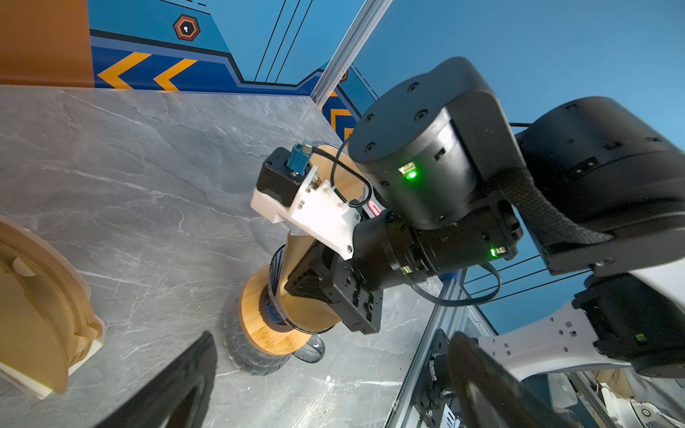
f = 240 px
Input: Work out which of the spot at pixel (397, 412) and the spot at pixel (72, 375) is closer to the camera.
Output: spot at pixel (72, 375)
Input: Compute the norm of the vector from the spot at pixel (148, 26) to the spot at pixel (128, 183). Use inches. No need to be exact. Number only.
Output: 10
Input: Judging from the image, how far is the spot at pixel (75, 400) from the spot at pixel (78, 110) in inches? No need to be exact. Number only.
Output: 15
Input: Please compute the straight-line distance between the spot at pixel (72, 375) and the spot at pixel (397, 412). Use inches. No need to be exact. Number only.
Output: 18
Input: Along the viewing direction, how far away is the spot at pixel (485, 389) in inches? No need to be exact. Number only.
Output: 3
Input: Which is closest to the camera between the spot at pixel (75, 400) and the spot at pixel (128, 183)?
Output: spot at pixel (75, 400)
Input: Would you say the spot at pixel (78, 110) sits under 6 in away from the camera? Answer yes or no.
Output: no
